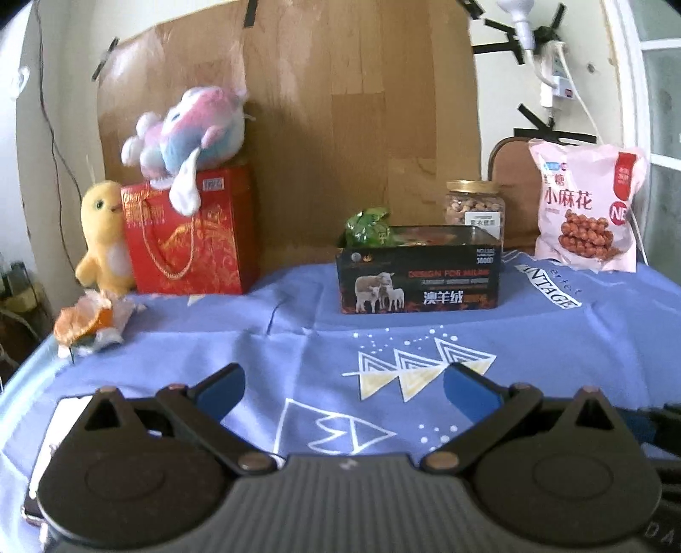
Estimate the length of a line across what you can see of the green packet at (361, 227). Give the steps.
True span ≈ 6.5 cm
Endpoints: (344, 229), (389, 226)
Apparent span = sqrt((389 - 344)^2 + (229 - 226)^2) = 45 px
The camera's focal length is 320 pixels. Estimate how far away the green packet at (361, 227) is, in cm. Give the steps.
Depth = focal length * true span / apparent span = 320 * 6.5 / 45 = 46.2 cm
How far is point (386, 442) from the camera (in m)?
0.21
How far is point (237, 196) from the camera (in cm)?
43.2
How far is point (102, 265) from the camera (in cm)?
42.9
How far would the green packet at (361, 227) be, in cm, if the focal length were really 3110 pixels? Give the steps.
Depth = focal length * true span / apparent span = 3110 * 6.5 / 45 = 449.2 cm
